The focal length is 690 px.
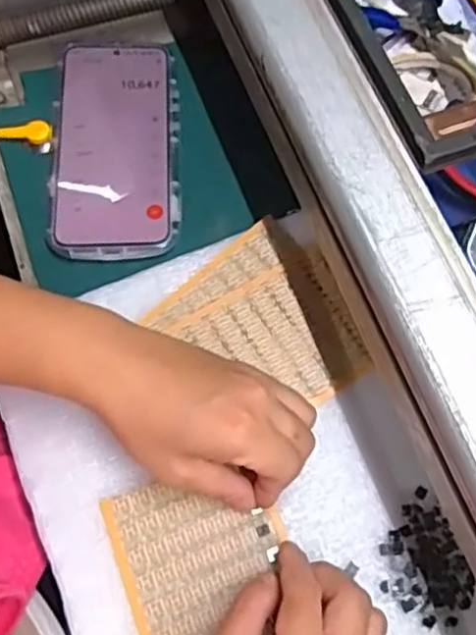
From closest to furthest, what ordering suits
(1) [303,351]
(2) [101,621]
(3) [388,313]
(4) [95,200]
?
(3) [388,313] < (2) [101,621] < (1) [303,351] < (4) [95,200]

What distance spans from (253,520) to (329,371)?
0.10 m

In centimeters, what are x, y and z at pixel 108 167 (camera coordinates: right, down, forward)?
(-8.4, -10.0, 46.1)

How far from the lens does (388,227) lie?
32.2cm

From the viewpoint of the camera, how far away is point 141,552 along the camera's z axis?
1.215 feet

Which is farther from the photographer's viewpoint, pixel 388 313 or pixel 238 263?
pixel 238 263

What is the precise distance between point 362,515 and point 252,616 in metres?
0.09

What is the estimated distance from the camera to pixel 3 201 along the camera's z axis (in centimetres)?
47.0

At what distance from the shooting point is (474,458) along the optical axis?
0.28 meters

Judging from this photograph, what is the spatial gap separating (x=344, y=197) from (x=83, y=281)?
18.4cm

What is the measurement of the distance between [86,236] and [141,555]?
197mm

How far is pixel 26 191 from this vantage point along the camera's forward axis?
463mm

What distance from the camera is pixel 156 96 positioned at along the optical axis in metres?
0.48

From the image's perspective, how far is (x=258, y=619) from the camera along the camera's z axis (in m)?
0.32

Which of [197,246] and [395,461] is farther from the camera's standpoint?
[197,246]

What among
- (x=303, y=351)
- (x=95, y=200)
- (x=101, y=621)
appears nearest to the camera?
(x=101, y=621)

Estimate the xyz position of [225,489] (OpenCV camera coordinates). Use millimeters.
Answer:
(-6, 88, 359)

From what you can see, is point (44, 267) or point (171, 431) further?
point (44, 267)

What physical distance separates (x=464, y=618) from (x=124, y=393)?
0.696ft

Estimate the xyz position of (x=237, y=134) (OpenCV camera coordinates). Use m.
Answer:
(0.000, -0.142, 0.529)

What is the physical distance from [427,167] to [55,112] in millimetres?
267

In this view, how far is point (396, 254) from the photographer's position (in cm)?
31.6

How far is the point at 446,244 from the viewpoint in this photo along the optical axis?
0.32 m
